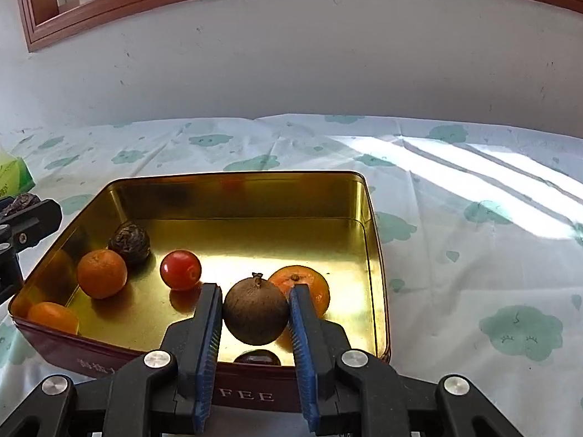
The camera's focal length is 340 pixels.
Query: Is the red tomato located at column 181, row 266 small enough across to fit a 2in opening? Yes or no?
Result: Yes
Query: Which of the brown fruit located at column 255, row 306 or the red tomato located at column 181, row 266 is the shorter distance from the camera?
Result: Looking at the brown fruit located at column 255, row 306 and the red tomato located at column 181, row 266, what sits nearer the lens is the brown fruit.
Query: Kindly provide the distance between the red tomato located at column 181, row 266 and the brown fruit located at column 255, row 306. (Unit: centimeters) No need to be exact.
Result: The actual distance between the red tomato located at column 181, row 266 and the brown fruit located at column 255, row 306 is close to 14cm.
